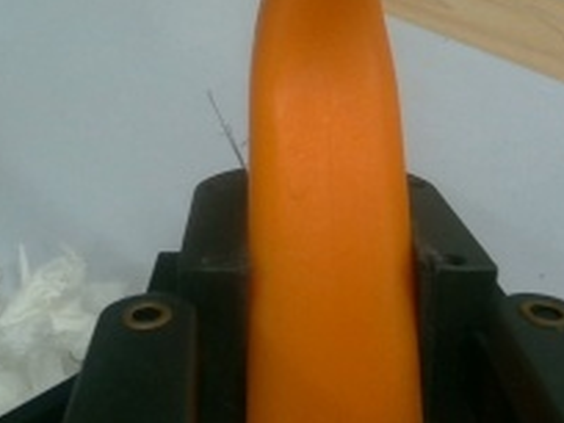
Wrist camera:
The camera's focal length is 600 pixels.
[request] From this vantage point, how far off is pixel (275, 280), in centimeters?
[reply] I'd say 8.0cm.
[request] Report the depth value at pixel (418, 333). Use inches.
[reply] The depth is 3.2in.
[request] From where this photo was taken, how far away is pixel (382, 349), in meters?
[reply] About 0.077m.
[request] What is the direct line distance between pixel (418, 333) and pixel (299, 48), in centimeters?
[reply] About 4.5cm.
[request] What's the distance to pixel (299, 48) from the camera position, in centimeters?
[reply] Roughly 9.1cm from the viewpoint.
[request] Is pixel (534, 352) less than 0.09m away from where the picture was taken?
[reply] yep
